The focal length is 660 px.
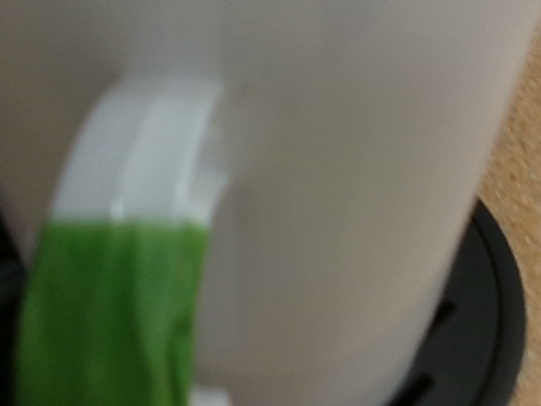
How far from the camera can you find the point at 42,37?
0.049 meters

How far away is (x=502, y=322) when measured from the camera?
12.3 cm

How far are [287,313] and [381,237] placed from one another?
14mm

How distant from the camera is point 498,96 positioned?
66 millimetres

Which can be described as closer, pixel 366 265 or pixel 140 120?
pixel 140 120

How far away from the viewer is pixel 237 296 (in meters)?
0.071

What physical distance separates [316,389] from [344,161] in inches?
1.73

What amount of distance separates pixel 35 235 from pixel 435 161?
0.144 ft

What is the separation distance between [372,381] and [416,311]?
0.014 metres

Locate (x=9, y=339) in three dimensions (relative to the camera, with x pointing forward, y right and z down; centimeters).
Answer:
(12.2, -4.6, 2.4)

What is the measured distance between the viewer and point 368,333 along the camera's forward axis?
8.6cm

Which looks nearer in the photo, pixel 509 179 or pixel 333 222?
pixel 333 222

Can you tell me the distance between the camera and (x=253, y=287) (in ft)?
0.229

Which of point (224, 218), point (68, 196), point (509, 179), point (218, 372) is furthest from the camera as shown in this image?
point (509, 179)

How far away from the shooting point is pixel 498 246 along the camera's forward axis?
0.449 feet

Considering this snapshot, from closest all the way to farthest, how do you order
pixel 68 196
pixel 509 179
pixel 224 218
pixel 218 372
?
pixel 68 196 → pixel 224 218 → pixel 218 372 → pixel 509 179

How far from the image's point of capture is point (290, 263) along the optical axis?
0.068 m

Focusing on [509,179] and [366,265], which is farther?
[509,179]

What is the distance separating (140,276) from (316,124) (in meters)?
0.023

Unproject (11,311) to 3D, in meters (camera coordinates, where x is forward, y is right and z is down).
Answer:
(0.126, -0.047, 0.020)

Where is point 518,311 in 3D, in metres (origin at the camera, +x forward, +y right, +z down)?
(0.125, 0.047, 0.021)

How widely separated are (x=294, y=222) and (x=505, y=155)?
0.525 feet

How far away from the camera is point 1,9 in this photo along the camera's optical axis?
4.8 cm
